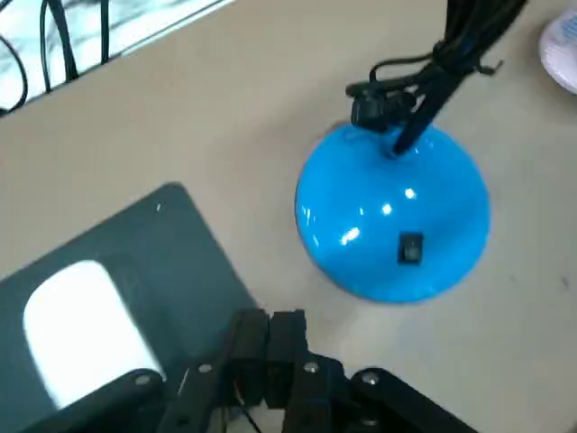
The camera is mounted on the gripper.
Checking the point at (285,290) against the point at (404,418), the one with less depth is the point at (404,418).
Measured in 3D, the distance from the point at (247,65) to the point at (440,304) is 23.3 cm.
In camera coordinates, the point at (440,304) has a depth of 24.0 cm.
From the viewpoint of this photo, the point at (494,62) is 28.7 cm away.
The point at (404,418) lies at a distance from the point at (494,62) of about 30.6 cm.
The depth of the point at (247,65) is 28.1 cm.
